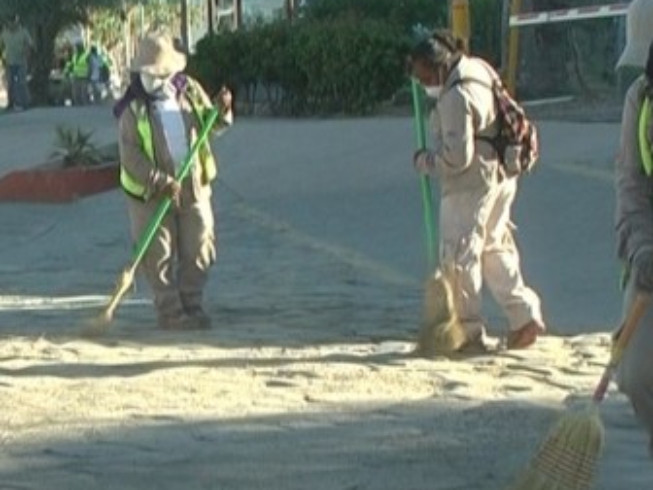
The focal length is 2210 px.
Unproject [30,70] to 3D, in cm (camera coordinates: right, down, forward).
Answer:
(-689, -404, 5138)

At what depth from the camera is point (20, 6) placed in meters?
52.2

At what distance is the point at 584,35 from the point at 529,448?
73.5 ft

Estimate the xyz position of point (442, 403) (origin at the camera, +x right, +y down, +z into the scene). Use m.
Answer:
(0.48, 0.66, 9.19)

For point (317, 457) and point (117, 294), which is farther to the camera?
point (117, 294)

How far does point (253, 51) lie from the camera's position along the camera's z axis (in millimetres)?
27349

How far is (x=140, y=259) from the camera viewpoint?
37.8 ft

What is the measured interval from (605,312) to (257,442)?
14.1 feet

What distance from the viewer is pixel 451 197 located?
10.5m

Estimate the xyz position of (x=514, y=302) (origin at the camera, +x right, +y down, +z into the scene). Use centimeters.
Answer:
(90, 28, 1064)

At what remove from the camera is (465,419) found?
879 cm

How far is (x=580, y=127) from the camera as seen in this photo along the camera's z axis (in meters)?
21.7

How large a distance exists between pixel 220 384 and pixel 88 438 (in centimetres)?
144

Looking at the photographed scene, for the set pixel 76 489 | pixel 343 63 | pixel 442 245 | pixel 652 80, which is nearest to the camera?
pixel 652 80

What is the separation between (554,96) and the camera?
2860 cm

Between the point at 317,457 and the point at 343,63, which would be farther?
the point at 343,63

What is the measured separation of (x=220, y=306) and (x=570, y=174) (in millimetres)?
5877

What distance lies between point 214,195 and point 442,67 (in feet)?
34.2

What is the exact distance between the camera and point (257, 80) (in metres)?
27.4

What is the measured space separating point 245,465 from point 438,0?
38225mm

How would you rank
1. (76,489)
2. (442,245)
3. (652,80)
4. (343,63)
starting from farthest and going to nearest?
(343,63)
(442,245)
(76,489)
(652,80)

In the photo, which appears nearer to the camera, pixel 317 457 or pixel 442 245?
pixel 317 457

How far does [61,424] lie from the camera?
28.7 feet
